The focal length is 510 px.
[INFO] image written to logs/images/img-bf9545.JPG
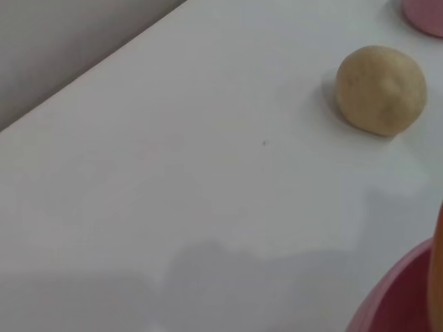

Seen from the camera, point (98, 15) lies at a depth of 15 inches.
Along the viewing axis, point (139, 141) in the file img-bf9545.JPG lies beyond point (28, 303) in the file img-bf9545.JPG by 3 inches.
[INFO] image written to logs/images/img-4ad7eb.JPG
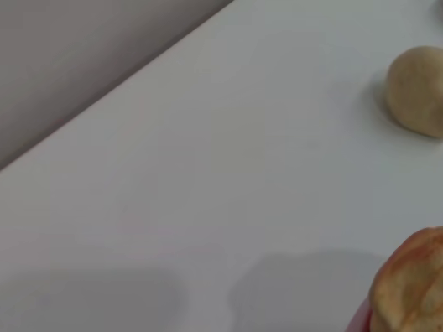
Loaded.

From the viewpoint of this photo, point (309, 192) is 13 inches away.
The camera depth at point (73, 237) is 12 inches.
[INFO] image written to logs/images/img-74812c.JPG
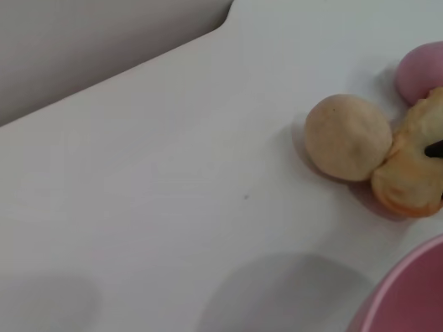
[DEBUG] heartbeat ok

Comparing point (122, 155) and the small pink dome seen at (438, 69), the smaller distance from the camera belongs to point (122, 155).
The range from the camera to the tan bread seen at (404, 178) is 13 inches.
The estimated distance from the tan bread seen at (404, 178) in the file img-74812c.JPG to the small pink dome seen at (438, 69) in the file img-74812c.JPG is 5 inches.
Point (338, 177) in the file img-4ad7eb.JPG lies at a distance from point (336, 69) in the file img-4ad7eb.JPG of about 4 inches.
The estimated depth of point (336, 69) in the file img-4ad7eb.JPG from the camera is 16 inches.
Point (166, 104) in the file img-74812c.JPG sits 15 inches from the camera.
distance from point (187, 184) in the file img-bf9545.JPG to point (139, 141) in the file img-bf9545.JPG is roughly 2 inches
